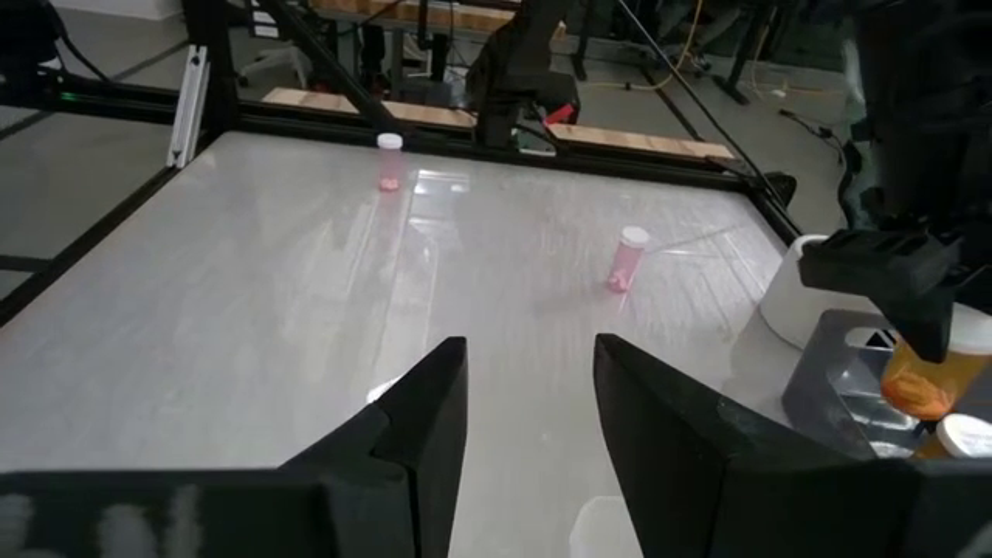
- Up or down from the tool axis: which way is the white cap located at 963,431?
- down
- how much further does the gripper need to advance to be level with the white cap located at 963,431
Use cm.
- 15.8cm
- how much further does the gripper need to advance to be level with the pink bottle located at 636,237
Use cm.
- 35.0cm
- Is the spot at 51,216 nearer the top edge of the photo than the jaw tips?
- yes
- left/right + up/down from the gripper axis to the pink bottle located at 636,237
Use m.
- 0.119m right, 0.074m down
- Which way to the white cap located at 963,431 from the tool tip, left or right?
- right
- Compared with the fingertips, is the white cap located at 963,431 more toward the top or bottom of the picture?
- bottom
